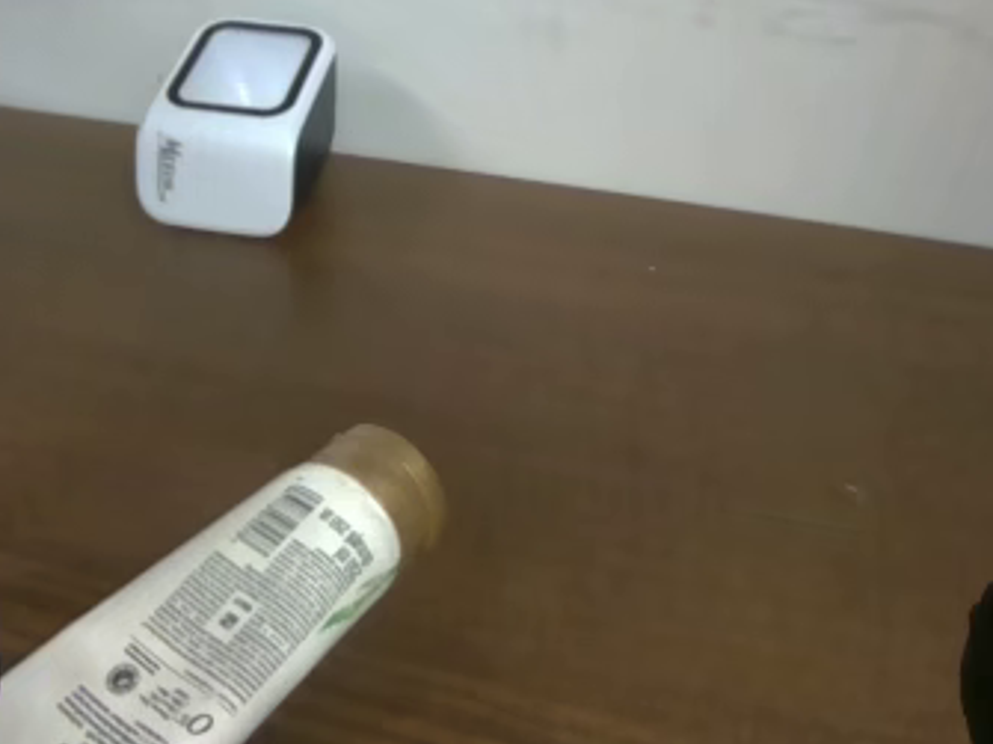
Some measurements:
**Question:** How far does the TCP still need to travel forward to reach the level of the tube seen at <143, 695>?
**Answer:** ~0.103 m

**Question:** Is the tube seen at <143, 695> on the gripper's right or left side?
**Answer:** Left

